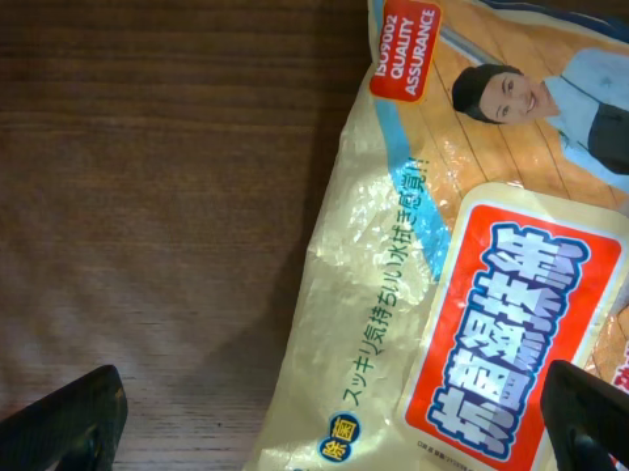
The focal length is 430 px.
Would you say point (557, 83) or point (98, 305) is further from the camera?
point (98, 305)

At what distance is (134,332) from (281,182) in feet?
0.311

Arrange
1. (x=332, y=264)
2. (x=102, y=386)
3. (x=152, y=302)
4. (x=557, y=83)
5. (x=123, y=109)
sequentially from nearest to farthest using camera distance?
(x=102, y=386)
(x=557, y=83)
(x=332, y=264)
(x=123, y=109)
(x=152, y=302)

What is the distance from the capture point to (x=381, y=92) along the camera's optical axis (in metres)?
0.128

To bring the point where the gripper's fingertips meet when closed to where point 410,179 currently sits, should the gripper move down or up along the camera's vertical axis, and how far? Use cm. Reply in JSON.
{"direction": "up", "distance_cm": 5.1}

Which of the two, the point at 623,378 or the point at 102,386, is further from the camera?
the point at 623,378

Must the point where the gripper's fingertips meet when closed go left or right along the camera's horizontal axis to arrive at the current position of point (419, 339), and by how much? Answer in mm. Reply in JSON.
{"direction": "right", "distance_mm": 32}

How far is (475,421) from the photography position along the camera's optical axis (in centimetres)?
14.3

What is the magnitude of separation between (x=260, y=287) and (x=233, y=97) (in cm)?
7.6

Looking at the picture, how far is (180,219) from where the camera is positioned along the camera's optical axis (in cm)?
17.3

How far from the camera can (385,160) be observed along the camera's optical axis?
0.432 ft

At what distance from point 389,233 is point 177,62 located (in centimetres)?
9.9

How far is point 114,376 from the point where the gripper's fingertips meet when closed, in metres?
0.048

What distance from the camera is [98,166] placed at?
17.0cm

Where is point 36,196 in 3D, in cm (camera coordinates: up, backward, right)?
(1.6, -17.6, -11.2)

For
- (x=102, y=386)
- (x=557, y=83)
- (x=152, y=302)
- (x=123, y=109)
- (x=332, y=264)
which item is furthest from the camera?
(x=152, y=302)

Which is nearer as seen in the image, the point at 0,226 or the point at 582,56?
the point at 582,56

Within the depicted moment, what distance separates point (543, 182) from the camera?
0.124m

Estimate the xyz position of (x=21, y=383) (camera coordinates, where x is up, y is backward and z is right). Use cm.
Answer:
(-6.9, -20.3, -13.6)

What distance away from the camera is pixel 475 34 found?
119mm

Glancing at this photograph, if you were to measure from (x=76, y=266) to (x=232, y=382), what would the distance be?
0.083 metres

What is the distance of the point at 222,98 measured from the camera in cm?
15.9

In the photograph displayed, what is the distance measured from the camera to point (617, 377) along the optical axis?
12.7 centimetres

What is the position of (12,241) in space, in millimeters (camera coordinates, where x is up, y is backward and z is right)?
(-2, -183, -126)

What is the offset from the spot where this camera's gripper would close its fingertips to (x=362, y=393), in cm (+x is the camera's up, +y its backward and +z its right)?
(-2.2, -5.4, 1.3)
